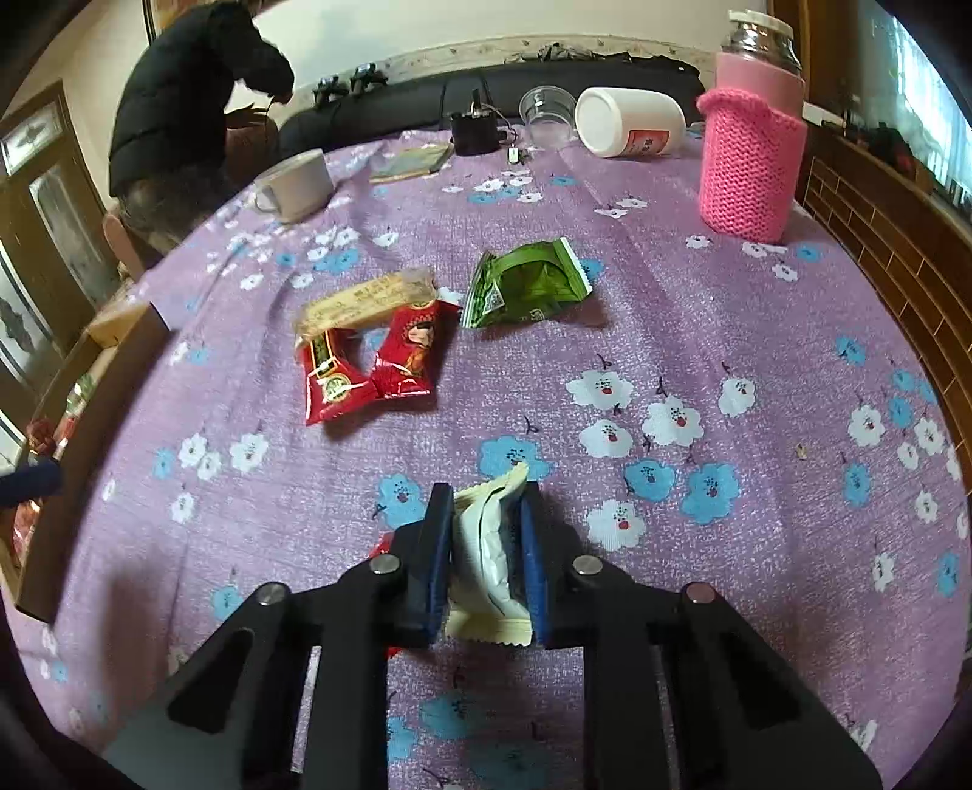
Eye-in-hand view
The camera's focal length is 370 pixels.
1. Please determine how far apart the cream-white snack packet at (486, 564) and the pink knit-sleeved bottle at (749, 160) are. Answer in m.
Around 0.276 metres.
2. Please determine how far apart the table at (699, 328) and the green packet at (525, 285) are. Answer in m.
Around 0.090 metres.
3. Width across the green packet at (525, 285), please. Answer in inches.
Around 1.5 inches.
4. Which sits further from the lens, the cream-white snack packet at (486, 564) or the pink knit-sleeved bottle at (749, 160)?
The pink knit-sleeved bottle.
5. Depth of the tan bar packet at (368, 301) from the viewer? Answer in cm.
Around 20.2 centimetres.
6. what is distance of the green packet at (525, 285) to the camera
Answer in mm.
Around 170 millimetres.
